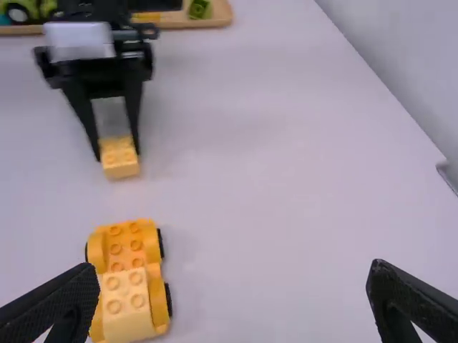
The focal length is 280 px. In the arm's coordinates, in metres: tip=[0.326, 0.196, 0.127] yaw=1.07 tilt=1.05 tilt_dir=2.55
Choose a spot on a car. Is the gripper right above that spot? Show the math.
Car: at (124, 251)
Spot straight below the gripper: (201, 327)
Gap right in the image ≈ -0.068 m
Gap up in the image ≈ 0.053 m
Image right, in the arm's axes = (cos(yaw), sin(yaw)) = (cos(1.07), sin(1.07)) = (0.480, 0.877)
Image up, in the arm's axes = (-sin(yaw), cos(yaw)) = (-0.877, 0.480)
Move = gap right · image right + gap up · image up = -0.068 · (0.480, 0.877) + 0.053 · (-0.877, 0.480) = (-0.079, -0.034) m
Target = tip + move = (0.326, 0.196) + (-0.079, -0.034) = (0.247, 0.162) m
Distance to move = √((-0.079)² + (-0.034)²) = 0.086 m
Lined up (within 0.02 m)? 0.086 ≥ 0.02, so no
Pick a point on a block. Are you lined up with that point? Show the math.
Block: at (118, 153)
Spot straight below the gripper: (201, 327)
Gap right in the image ≈ -0.091 m
Gap up in the image ≈ 0.148 m
Image right, in the arm's axes = (cos(yaw), sin(yaw)) = (cos(1.07), sin(1.07)) = (0.480, 0.877)
Image up, in the arm's axes = (-sin(yaw), cos(yaw)) = (-0.877, 0.480)
Move = gap right · image right + gap up · image up = -0.091 · (0.480, 0.877) + 0.148 · (-0.877, 0.480) = (-0.173, -0.009) m
Target = tip + move = (0.326, 0.196) + (-0.173, -0.009) = (0.153, 0.187) m
Distance to move = √((-0.173)² + (-0.009)²) = 0.173 m
Lined up (within 0.02 m)? 0.173 ≥ 0.02, so no
